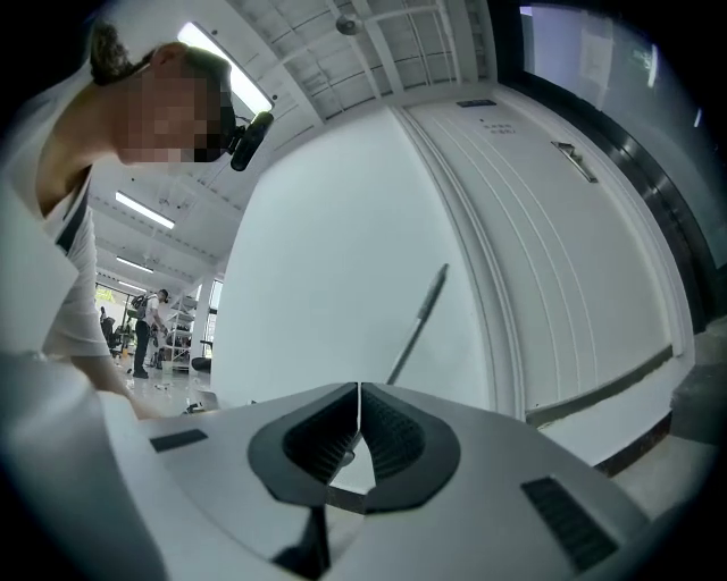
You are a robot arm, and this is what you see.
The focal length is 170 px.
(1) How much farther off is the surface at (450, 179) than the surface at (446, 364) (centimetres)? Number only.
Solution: 15.0
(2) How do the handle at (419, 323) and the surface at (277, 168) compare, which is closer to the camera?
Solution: handle at (419, 323)
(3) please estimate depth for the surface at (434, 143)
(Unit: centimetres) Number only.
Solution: 67.3
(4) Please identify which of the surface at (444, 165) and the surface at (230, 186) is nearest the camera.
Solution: surface at (444, 165)
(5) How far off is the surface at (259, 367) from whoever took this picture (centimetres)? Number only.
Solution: 63.9
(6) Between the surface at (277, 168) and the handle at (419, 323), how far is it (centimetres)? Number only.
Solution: 173.8
